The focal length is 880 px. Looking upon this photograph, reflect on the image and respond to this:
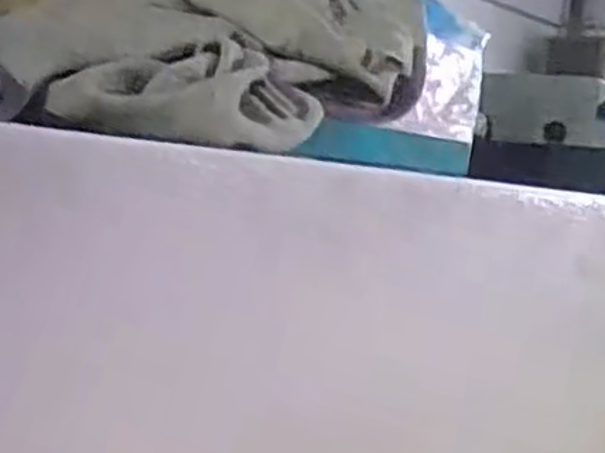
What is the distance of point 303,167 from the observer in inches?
7.29

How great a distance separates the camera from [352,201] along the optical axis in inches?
7.78

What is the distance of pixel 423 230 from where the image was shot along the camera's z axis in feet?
0.73

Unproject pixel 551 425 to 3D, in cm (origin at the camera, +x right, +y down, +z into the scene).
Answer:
(8.4, 6.6, 29.7)

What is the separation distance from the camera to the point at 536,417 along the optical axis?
0.29 metres

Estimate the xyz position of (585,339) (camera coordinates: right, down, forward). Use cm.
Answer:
(9.7, 3.8, 30.4)

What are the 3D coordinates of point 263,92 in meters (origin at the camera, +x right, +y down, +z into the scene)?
(-0.010, -0.034, 0.219)

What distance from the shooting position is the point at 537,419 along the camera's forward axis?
0.29m

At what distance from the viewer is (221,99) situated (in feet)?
0.62

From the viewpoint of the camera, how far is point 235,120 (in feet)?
0.63

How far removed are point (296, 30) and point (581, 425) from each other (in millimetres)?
174

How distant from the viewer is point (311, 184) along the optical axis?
0.19 meters

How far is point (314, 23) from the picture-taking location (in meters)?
0.25
